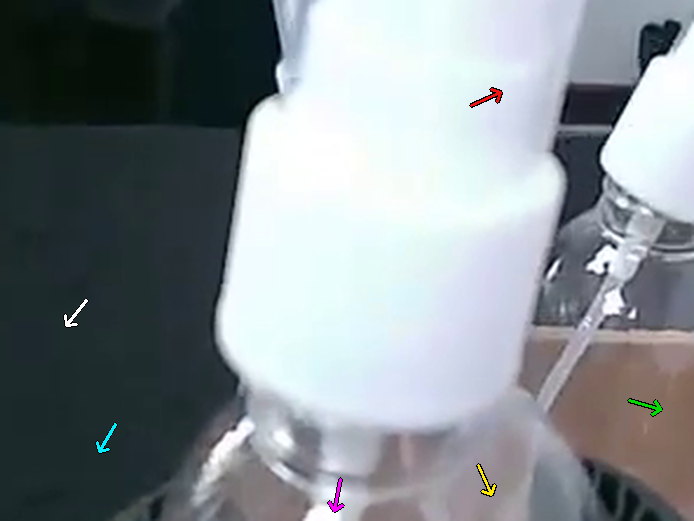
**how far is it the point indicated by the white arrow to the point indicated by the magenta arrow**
194 mm

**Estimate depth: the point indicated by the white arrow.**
273 mm

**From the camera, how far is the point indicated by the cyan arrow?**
243 mm

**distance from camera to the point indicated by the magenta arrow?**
91 mm

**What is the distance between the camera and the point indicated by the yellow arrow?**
94 mm

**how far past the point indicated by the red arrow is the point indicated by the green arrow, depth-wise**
98 mm

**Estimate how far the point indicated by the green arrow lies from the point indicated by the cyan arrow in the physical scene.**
129 mm

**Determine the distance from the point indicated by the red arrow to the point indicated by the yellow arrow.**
38 mm

